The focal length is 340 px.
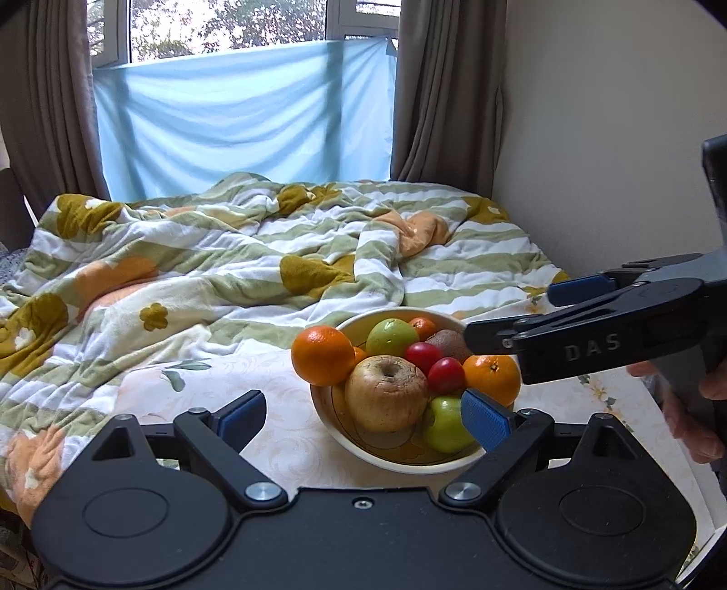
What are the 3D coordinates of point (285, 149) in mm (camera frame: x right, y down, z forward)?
(-327, -703, 1269)

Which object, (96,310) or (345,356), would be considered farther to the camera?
(96,310)

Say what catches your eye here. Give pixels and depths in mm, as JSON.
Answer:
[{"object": "big orange", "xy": [323, 353], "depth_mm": 273}, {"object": "blue sheet", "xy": [240, 114], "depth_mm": 1119}, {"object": "wrinkled brown apple", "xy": [385, 392], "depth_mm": 255}, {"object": "pale floral cloth", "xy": [227, 376], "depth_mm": 335}, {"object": "bowl", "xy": [359, 446], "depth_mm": 275}]

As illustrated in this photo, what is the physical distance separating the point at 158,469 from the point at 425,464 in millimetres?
241

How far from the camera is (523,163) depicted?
1.076m

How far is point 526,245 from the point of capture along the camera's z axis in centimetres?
88.6

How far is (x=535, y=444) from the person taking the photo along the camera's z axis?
80mm

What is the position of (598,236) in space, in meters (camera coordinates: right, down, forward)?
(0.700, -0.241, 0.811)

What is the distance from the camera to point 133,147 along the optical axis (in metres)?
1.045

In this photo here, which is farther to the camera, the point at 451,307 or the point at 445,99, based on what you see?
the point at 445,99

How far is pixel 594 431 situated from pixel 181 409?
1.115 feet

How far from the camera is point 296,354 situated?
27.3cm

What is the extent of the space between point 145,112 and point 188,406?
52.66 inches

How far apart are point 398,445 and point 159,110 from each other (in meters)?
1.456

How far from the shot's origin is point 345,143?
4.356 feet

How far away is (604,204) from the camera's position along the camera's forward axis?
760 millimetres

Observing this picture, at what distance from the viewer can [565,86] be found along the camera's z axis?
0.744 meters

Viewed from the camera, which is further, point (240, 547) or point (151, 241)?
point (151, 241)
